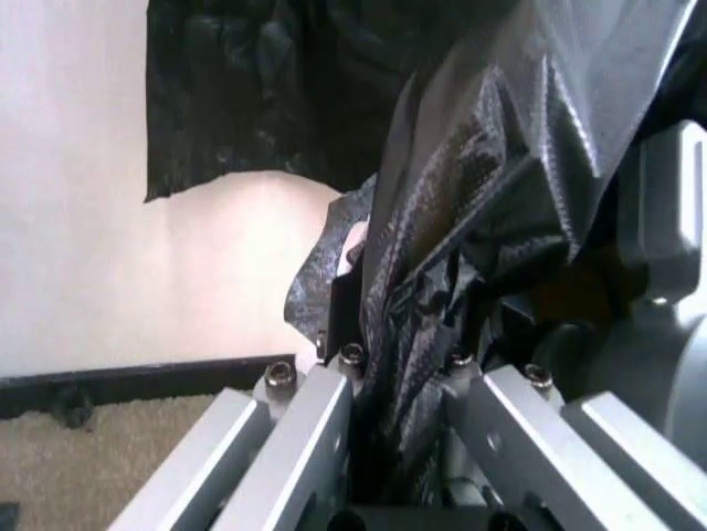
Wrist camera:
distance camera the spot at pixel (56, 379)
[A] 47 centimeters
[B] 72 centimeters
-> [A]
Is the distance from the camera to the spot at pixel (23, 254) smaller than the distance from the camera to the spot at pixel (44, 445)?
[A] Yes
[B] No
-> [A]
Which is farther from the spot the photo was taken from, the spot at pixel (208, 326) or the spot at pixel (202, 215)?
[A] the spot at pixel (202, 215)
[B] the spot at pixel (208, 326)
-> [B]
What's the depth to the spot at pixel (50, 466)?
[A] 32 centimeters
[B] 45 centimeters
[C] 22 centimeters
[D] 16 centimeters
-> [B]
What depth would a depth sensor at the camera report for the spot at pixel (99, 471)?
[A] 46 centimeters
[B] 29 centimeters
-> [A]
